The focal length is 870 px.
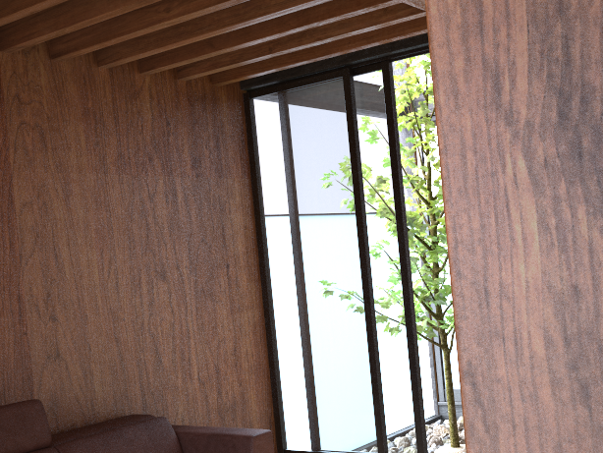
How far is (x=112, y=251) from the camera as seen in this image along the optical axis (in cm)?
437

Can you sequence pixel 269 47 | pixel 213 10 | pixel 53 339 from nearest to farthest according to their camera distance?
1. pixel 213 10
2. pixel 53 339
3. pixel 269 47

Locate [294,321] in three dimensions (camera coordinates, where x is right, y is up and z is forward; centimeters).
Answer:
(-4, -57, 515)

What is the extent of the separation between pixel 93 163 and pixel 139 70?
62 centimetres

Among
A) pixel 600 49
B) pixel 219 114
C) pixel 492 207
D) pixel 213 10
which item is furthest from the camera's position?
pixel 219 114

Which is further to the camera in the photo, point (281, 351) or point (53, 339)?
point (281, 351)

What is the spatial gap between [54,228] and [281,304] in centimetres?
157

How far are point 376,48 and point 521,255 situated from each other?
15.0ft

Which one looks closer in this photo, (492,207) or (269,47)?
(492,207)

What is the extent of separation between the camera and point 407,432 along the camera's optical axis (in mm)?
4763

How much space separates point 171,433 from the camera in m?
4.11

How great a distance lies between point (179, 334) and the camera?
184 inches

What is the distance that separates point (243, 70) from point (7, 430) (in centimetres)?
239

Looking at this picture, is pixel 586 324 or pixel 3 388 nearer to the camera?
pixel 586 324

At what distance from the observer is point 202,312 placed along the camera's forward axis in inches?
191

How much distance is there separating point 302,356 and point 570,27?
4914mm

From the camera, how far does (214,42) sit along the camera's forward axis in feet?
14.2

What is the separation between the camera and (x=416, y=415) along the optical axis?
470 centimetres

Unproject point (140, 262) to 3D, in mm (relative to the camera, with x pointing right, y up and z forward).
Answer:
(-828, -189, 4515)

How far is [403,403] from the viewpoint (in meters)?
4.77

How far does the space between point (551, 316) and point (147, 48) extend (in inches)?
162

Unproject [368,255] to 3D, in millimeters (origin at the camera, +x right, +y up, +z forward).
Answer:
(375, -165, 4838)

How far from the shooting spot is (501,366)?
0.29 m
